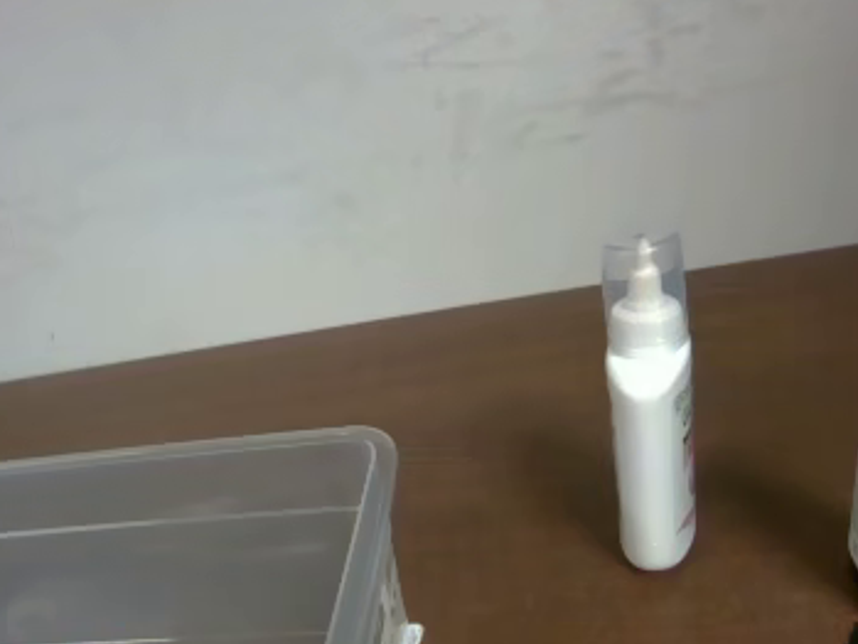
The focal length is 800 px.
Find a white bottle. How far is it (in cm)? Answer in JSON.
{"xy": [650, 337], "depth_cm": 29.2}
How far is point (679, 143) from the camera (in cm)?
57.3
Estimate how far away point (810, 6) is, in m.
0.526
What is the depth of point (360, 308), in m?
0.648
